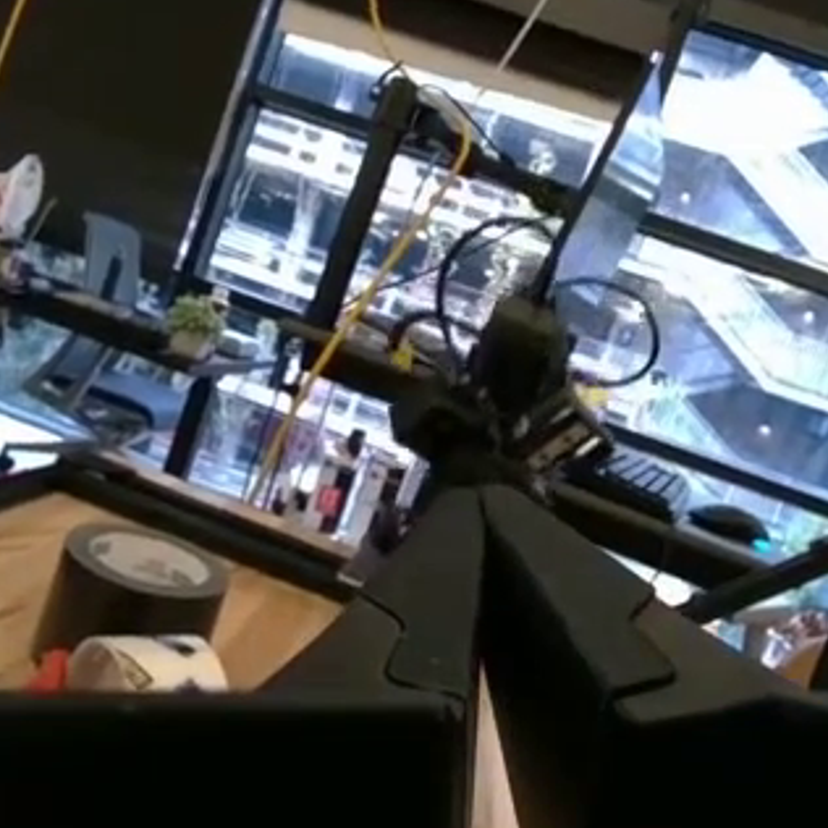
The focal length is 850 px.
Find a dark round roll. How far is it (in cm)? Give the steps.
Location: (140, 585)
Opposite edges: (51, 592), (226, 571)
Size in the image = √((226 − 51)² + (592 − 571)²) = 176 px
Physical size ≈ 11.0 cm
Distance from the camera = focal length × physical size / size in the image = 850 × 11.0 / 176 = 53.1 cm
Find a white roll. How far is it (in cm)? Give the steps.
Location: (116, 664)
Opposite edges: (69, 662), (221, 662)
Size in the image = 221 − 69 = 152 px
Physical size ≈ 7.4 cm
Distance from the camera = focal length × physical size / size in the image = 850 × 7.4 / 152 = 41.4 cm
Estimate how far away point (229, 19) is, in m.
3.580
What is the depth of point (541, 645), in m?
0.079
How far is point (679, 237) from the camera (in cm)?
359.8
